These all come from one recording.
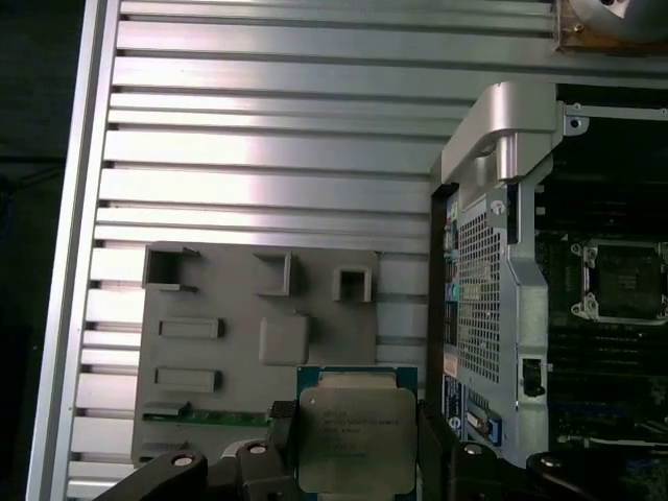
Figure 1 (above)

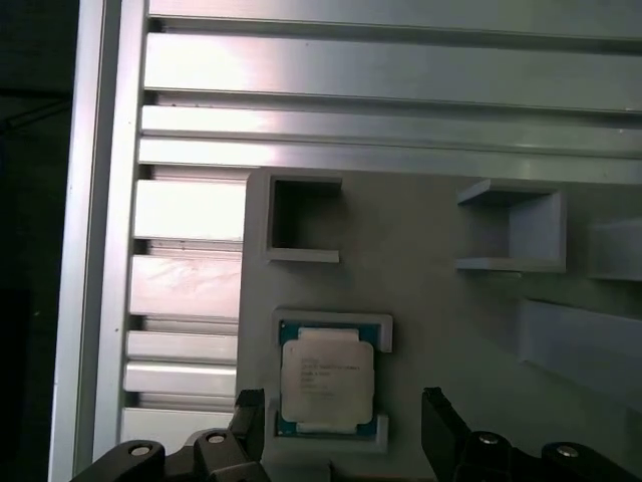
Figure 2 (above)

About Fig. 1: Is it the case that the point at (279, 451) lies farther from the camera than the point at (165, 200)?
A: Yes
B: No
B
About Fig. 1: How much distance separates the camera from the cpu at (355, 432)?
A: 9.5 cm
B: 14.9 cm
B
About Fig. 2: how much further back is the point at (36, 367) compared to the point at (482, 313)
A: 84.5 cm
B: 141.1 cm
A
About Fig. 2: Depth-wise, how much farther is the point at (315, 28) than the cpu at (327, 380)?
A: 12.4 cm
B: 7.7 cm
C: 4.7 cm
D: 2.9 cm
D
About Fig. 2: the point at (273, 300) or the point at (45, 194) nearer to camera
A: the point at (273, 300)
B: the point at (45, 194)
A
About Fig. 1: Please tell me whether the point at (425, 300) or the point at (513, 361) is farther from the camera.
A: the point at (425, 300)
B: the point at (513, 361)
A
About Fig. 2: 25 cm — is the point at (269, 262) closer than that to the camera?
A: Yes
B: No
A
